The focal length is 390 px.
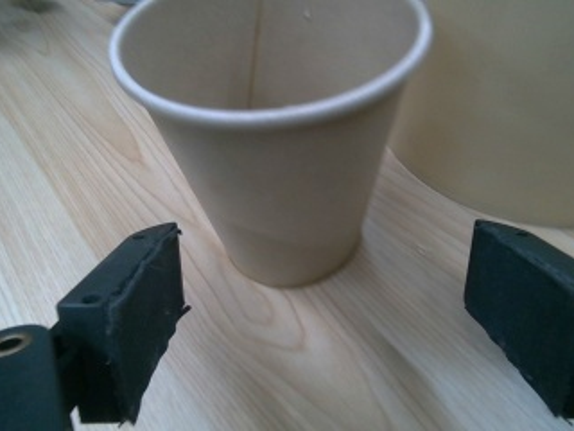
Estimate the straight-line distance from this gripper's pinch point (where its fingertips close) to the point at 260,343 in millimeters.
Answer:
43

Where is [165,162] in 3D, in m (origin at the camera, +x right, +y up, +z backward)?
(-0.057, 0.025, -0.185)

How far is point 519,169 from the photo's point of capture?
0.132m

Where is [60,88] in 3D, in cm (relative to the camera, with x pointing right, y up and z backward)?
(-13.7, 7.6, -23.4)

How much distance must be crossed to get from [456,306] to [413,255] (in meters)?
0.023

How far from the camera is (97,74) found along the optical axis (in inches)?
9.45

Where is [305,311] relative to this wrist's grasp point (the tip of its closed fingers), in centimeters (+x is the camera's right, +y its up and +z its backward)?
(-0.3, -2.6, -2.1)

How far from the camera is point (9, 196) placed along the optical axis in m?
0.180

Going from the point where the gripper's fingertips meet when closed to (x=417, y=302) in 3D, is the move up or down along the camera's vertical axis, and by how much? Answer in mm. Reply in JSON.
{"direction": "down", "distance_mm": 23}

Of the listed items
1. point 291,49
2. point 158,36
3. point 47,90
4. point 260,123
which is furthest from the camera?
point 47,90

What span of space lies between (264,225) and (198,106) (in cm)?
4.6

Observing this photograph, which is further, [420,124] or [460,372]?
[420,124]

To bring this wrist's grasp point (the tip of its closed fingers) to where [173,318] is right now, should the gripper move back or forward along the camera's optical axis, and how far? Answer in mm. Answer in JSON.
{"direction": "back", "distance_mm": 21}

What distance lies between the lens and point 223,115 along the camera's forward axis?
2.91 inches

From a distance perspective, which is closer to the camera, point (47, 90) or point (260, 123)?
point (260, 123)

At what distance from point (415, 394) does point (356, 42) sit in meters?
0.107

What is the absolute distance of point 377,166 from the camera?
0.113 metres

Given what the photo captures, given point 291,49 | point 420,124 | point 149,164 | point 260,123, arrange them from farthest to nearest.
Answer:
point 149,164 > point 420,124 > point 291,49 > point 260,123

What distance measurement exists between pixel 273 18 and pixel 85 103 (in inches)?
5.86

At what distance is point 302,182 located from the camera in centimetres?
9.3

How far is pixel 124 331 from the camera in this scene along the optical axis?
6.6cm

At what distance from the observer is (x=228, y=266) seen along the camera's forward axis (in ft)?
0.482

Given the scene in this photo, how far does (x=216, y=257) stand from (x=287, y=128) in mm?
86

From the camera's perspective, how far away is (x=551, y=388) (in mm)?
70

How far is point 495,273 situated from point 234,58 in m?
0.098

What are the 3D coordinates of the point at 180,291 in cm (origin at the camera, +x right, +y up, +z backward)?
(-2.6, -1.9, -9.6)
